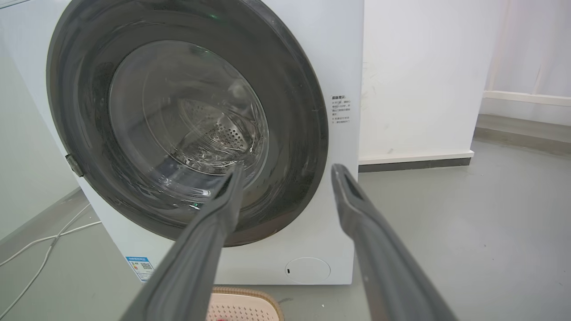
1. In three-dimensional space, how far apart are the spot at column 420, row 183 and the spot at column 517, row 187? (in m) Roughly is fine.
0.33 m.
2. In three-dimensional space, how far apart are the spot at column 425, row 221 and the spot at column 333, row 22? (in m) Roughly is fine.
0.69 m.
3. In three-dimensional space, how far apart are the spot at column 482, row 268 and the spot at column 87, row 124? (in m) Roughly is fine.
0.94 m.
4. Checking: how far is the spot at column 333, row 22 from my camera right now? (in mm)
296 mm.
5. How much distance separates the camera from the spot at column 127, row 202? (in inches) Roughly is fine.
18 in.
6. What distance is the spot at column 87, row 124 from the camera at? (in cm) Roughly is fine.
38 cm.
